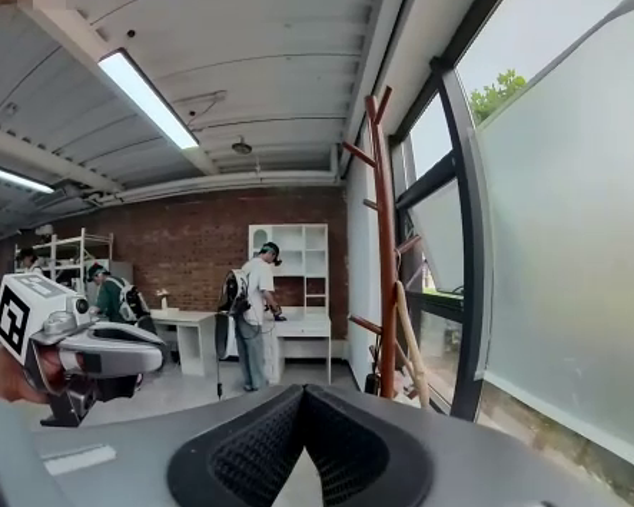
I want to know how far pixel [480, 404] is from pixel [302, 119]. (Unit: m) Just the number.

2.82

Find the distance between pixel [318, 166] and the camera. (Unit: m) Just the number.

3.27

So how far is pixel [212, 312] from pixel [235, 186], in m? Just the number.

1.81

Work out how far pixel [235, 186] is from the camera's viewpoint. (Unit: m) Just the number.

2.94

